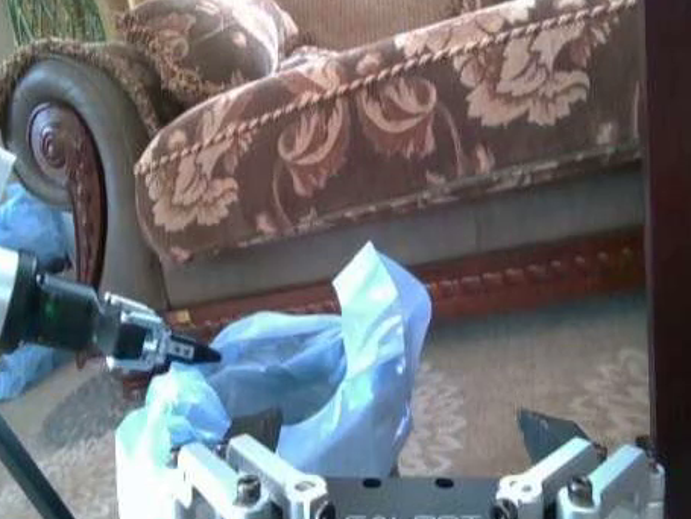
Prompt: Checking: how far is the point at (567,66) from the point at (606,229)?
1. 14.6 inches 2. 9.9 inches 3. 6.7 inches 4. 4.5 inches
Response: 2. 9.9 inches

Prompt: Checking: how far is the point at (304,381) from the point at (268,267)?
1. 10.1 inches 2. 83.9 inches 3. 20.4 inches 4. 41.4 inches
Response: 3. 20.4 inches

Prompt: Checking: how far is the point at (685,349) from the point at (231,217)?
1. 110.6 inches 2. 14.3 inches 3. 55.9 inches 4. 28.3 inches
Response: 4. 28.3 inches

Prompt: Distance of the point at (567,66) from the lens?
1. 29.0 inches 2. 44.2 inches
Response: 1. 29.0 inches

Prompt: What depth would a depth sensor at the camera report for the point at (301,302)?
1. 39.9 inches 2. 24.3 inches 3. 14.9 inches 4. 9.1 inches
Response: 1. 39.9 inches

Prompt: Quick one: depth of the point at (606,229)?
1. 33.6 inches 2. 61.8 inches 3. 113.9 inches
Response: 1. 33.6 inches

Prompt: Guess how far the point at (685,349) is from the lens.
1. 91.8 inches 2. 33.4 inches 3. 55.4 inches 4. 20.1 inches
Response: 4. 20.1 inches

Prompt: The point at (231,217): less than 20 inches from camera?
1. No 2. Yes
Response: 1. No

